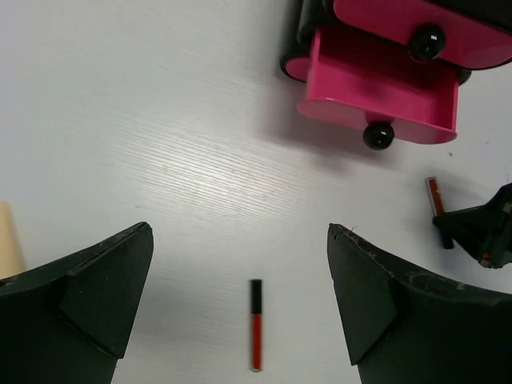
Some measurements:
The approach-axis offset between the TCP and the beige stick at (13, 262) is 6.0 cm.
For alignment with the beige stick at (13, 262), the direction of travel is left.
